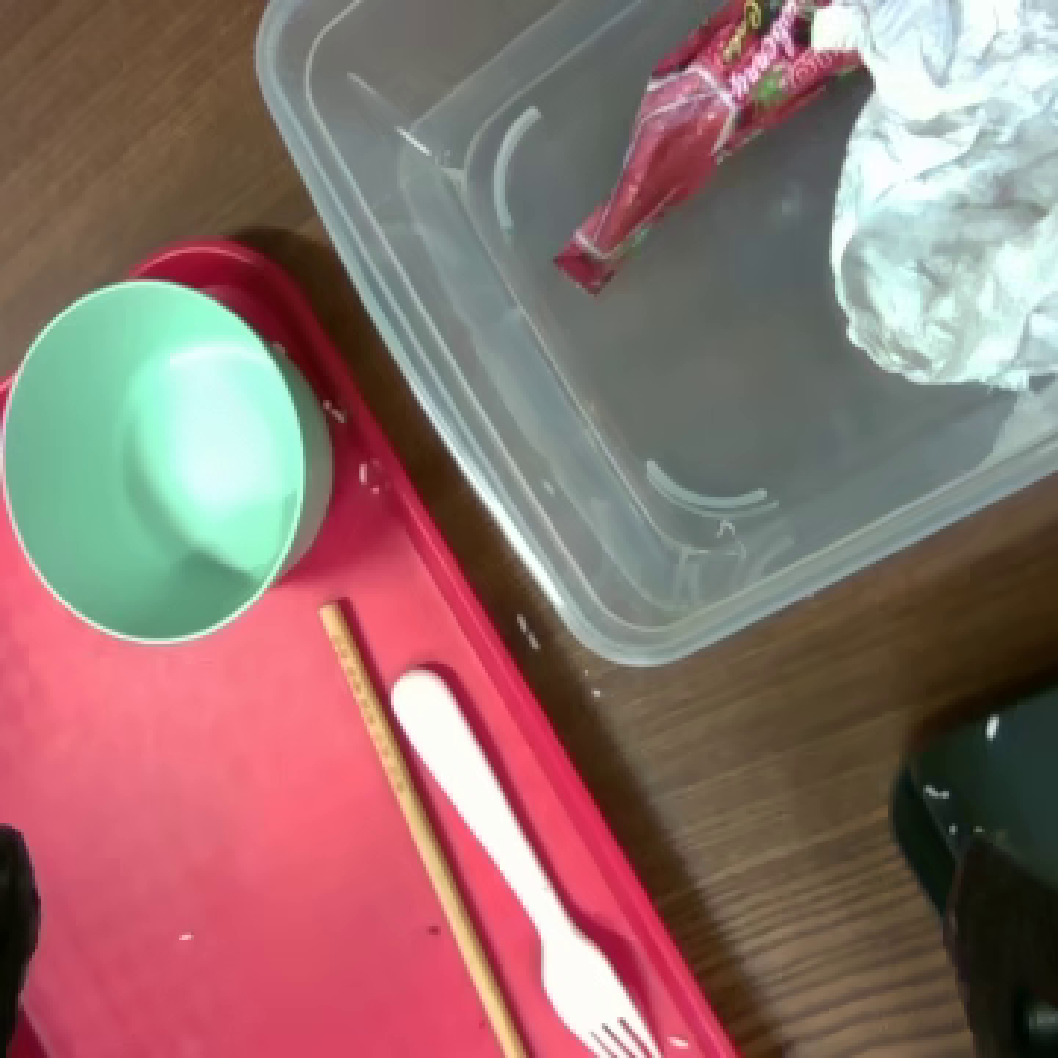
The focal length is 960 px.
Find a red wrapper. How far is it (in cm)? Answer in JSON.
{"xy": [750, 69], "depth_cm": 27.3}
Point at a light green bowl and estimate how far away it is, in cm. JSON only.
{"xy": [163, 415], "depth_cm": 35.9}
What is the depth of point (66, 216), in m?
0.373
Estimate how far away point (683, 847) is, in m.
0.321
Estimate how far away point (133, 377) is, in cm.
35.1
